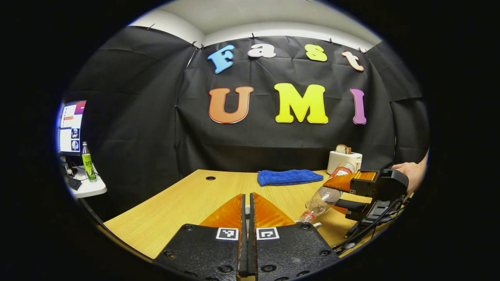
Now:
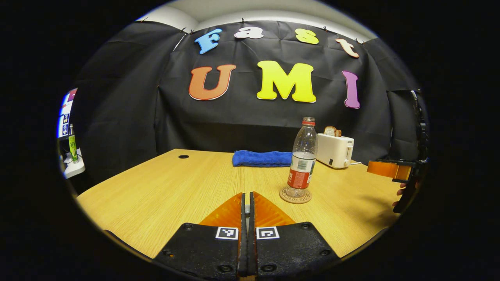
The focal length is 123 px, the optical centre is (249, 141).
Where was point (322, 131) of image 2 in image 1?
[334, 149]
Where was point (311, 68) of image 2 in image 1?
[322, 88]
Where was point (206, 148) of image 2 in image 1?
[229, 169]
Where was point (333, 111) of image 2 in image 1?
[343, 130]
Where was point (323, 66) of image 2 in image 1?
[333, 84]
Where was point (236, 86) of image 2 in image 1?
[255, 109]
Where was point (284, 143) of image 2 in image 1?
[301, 163]
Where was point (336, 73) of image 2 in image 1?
[344, 91]
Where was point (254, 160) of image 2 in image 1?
[278, 180]
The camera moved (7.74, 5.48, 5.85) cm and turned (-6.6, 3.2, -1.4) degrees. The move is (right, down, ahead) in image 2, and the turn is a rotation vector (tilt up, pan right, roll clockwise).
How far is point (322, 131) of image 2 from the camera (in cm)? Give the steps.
In image 1: (334, 149)
Lens distortion: too large to triangulate
Estimated depth ~ 61.5 cm
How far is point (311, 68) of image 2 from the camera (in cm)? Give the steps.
In image 1: (322, 88)
Lens distortion: too large to triangulate
Estimated depth ~ 55.5 cm
